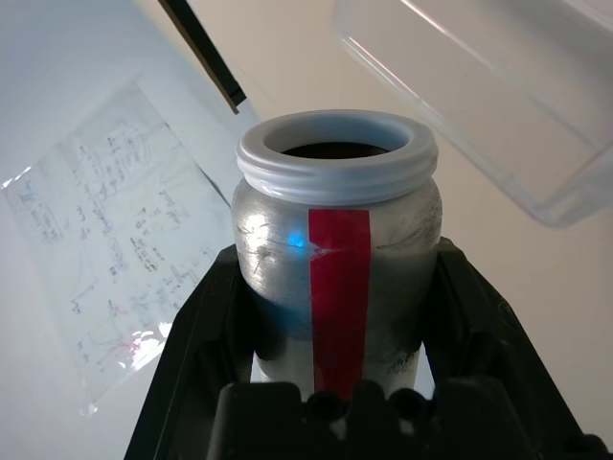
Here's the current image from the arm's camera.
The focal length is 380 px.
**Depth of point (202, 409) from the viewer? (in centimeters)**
About 7.4 cm

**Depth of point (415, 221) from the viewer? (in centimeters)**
About 7.8 cm

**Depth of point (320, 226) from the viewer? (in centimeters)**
About 7.4 cm

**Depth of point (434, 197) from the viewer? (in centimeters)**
About 8.4 cm

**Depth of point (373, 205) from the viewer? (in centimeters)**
About 7.4 cm

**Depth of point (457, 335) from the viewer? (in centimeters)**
About 8.2 cm

